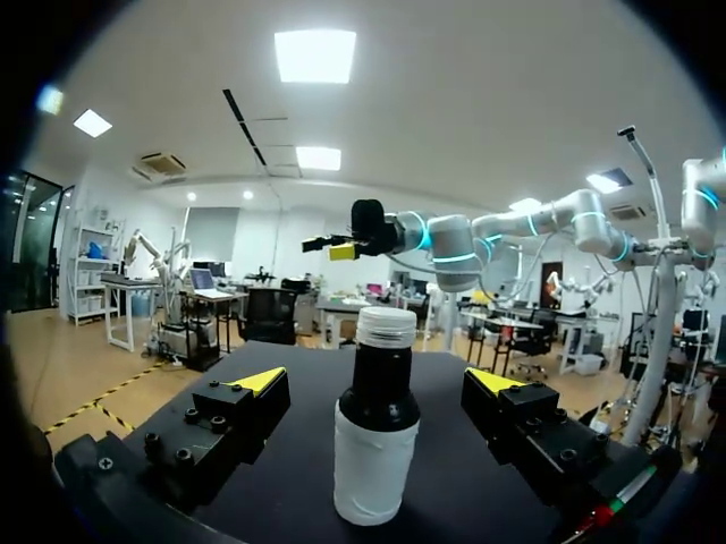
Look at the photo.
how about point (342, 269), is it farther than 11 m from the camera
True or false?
False
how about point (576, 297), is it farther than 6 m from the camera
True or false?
False
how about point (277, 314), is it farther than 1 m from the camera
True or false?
True
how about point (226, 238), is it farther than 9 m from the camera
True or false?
False
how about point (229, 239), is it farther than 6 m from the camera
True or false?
False
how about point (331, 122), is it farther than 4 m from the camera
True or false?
False
